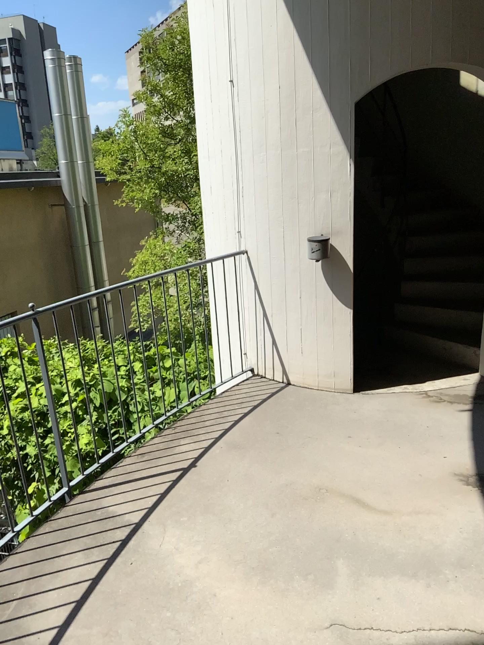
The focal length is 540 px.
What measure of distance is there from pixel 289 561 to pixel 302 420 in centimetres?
133

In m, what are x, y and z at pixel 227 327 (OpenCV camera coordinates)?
(-0.11, 0.10, 4.33)

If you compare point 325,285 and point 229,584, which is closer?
point 229,584

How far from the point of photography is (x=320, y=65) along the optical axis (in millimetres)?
3422

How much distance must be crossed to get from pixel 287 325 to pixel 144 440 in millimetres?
1374

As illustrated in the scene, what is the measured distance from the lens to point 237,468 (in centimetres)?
301

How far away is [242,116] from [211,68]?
49 centimetres

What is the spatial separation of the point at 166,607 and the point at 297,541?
0.64 meters

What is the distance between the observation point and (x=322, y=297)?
3826 millimetres

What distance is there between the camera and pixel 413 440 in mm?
3207

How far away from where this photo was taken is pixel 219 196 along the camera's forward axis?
4336 millimetres

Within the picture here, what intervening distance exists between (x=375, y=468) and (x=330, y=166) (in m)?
1.94

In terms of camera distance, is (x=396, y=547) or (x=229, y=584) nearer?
(x=229, y=584)

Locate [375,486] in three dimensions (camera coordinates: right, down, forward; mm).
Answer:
(695, 883, 2775)

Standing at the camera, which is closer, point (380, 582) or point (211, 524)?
point (380, 582)

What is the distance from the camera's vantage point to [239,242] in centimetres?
422

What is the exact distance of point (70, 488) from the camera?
284cm

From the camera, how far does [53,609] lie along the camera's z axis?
209 cm

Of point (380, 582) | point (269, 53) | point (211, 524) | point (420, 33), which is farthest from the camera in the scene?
point (269, 53)

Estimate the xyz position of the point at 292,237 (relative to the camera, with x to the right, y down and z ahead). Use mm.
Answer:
(368, -562, 3842)

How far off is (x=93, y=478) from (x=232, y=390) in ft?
4.59

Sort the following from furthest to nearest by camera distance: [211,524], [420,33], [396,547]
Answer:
1. [420,33]
2. [211,524]
3. [396,547]

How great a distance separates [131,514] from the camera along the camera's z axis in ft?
8.68
